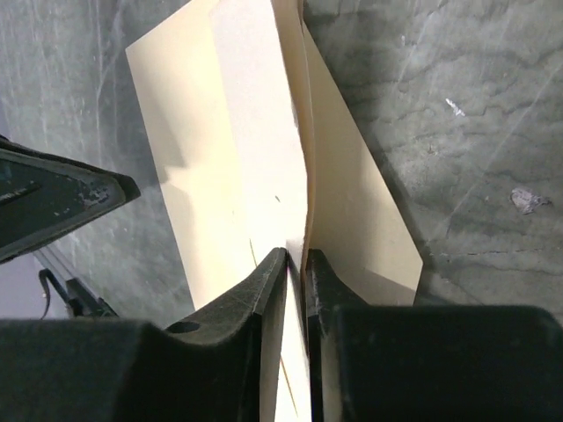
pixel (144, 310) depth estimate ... 331 mm
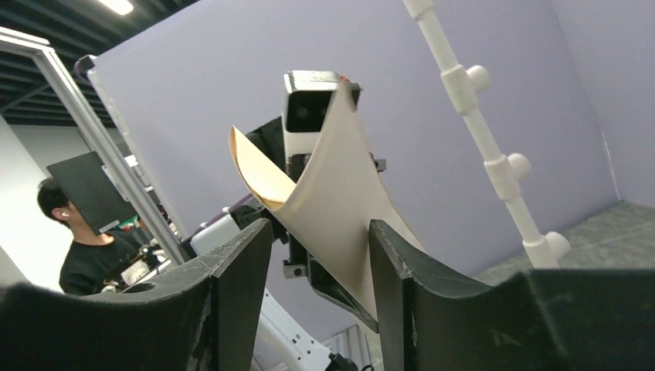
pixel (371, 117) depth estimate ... 774 mm
